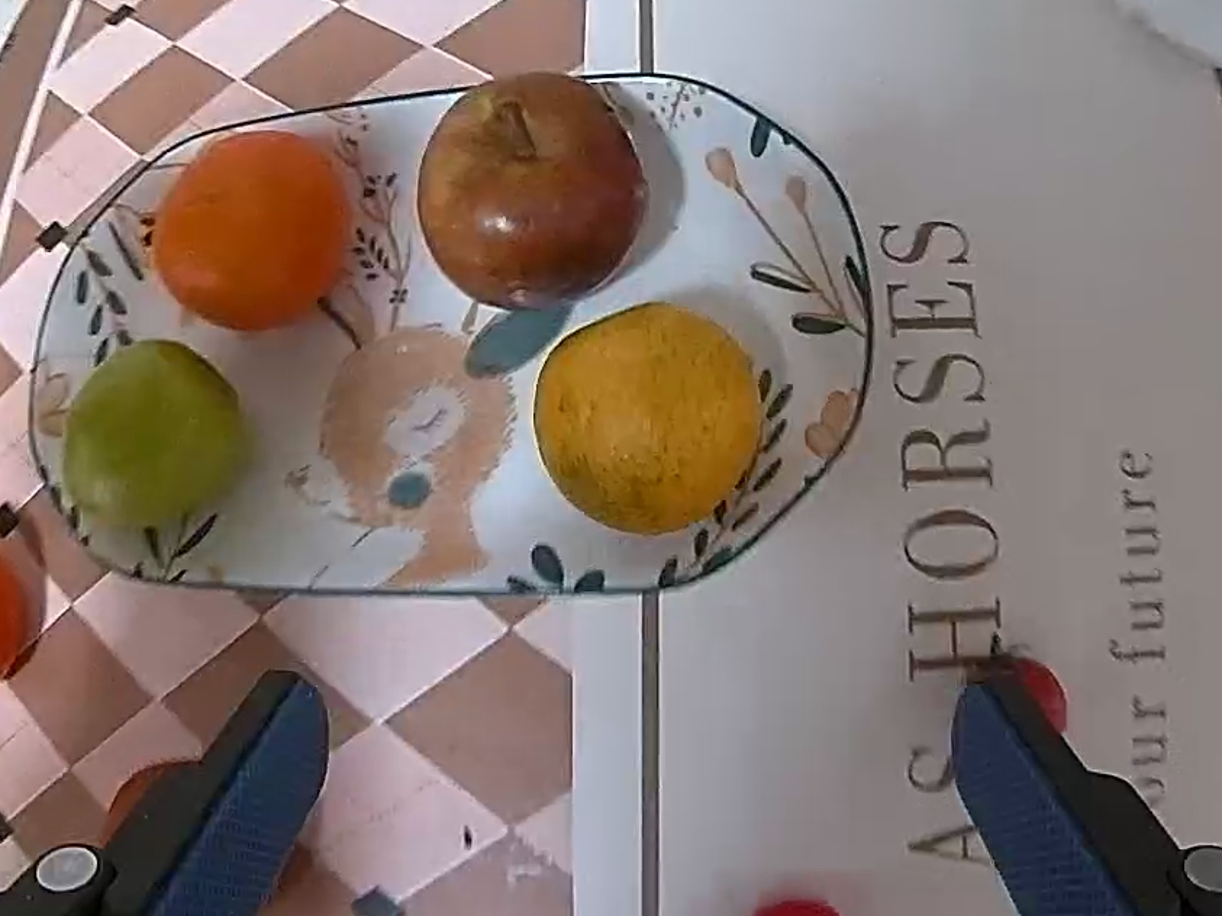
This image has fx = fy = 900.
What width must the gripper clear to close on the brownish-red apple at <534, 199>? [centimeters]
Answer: Around 6.0 cm.
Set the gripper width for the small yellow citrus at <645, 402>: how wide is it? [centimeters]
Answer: Around 5.4 cm.
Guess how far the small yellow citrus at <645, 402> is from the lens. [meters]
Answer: Around 0.206 m.
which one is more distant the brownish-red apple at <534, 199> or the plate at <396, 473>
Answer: The plate.
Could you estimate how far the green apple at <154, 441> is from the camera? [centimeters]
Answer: Around 22.7 cm.
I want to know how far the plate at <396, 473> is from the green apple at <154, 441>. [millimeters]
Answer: Around 74 mm.
